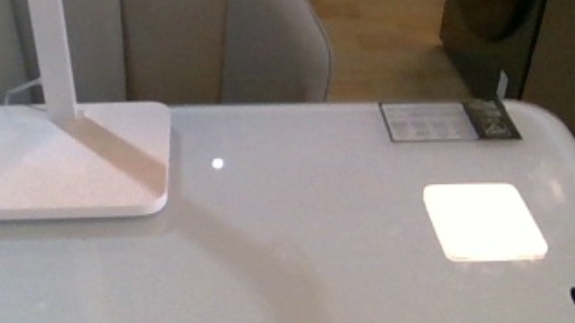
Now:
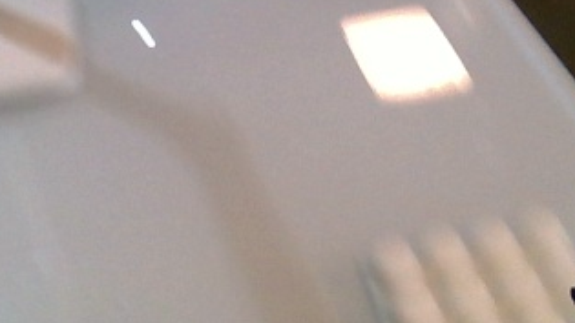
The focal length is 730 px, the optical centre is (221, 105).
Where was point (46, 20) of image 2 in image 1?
[143, 146]
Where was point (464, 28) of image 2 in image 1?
[556, 207]
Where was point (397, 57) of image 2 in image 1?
[484, 227]
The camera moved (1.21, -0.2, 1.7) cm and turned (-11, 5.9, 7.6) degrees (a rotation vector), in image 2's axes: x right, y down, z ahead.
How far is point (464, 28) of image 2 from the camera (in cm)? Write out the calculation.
Match in image 1: (556, 207)
Lens distortion: small
With the camera's turn undone = (556, 207) rotated by (11, -5.9, -7.6) degrees = (469, 27)
Disparity in x = 469 − 464 = 5 px, too small to triangulate
Estimated depth ≈ 70.1 cm
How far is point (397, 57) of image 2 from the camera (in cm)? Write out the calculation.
Match in image 1: (484, 227)
Lens distortion: small
With the camera's turn undone = (484, 227) rotated by (11, -5.9, -7.6) degrees = (404, 55)
Disparity in x = 404 − 397 = 7 px, too small to triangulate
Estimated depth ≈ 67.0 cm
